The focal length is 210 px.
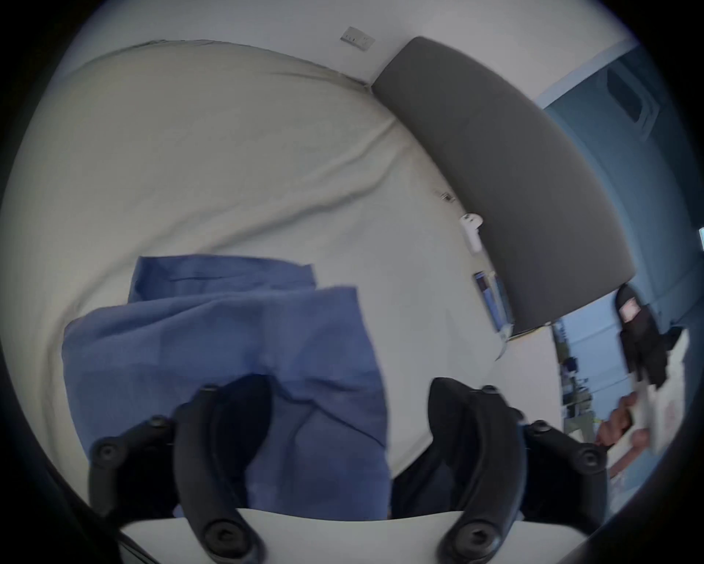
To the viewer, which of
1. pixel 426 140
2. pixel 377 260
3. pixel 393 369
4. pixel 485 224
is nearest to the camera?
pixel 393 369

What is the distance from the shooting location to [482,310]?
0.459m

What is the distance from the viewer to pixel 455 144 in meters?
0.661

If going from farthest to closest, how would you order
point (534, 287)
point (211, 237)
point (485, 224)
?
point (485, 224) > point (534, 287) > point (211, 237)

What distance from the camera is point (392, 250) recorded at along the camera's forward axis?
328 mm

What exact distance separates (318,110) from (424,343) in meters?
0.599

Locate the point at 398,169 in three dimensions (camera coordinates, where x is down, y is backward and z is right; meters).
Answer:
(-0.305, -0.499, 0.123)

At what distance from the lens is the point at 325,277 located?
236 mm

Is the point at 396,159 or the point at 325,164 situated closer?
the point at 325,164

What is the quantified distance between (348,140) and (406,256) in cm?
32.2

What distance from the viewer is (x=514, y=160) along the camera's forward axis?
0.497 metres

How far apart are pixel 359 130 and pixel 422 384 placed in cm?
63.2

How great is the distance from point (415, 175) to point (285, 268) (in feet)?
1.743

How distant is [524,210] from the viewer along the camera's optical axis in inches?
20.34

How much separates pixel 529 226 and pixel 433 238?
421 millimetres

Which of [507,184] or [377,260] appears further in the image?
[507,184]

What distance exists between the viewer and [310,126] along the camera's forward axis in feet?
1.196

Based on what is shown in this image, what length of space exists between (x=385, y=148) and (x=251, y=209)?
486mm

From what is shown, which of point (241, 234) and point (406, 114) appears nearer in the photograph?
point (241, 234)

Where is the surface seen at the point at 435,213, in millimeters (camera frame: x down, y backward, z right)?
(-184, -509, 221)

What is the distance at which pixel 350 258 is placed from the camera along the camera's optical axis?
0.884ft

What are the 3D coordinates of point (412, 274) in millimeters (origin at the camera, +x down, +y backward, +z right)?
(-14, -334, 99)

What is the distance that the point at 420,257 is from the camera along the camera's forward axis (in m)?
0.370
